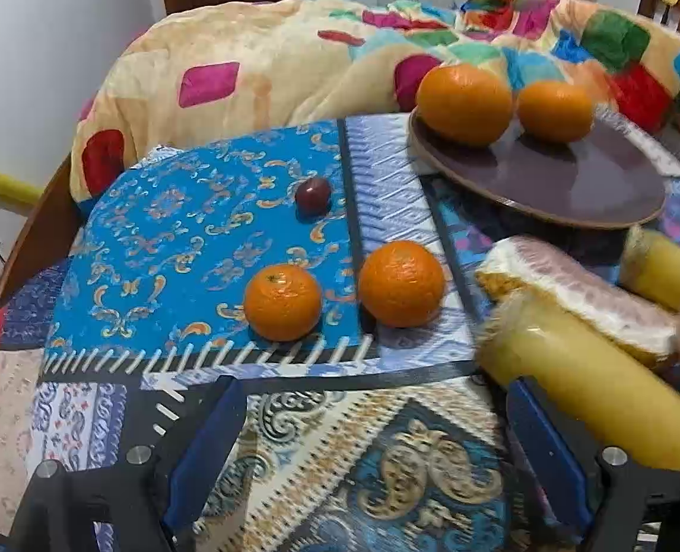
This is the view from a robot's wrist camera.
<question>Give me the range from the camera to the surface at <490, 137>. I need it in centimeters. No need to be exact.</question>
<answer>21 cm</answer>
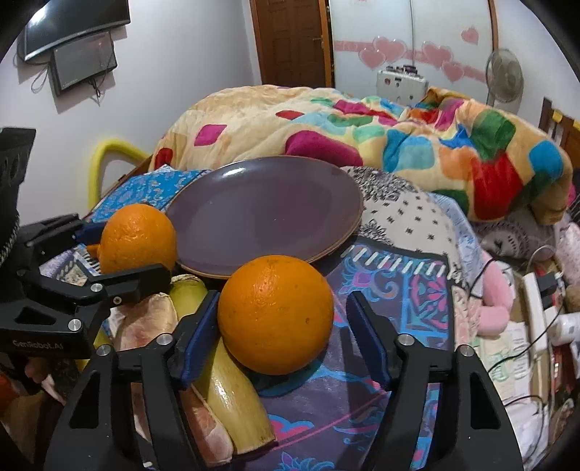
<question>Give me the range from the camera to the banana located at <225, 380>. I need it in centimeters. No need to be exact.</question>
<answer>9 cm</answer>
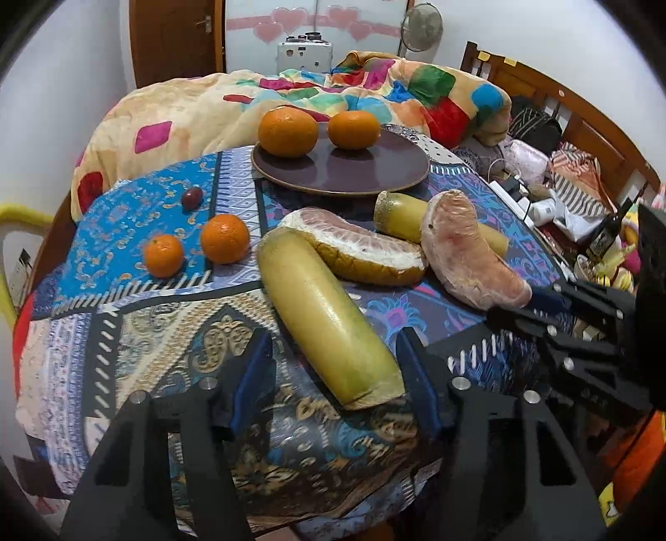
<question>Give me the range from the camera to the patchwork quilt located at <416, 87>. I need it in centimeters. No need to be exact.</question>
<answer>62 cm</answer>
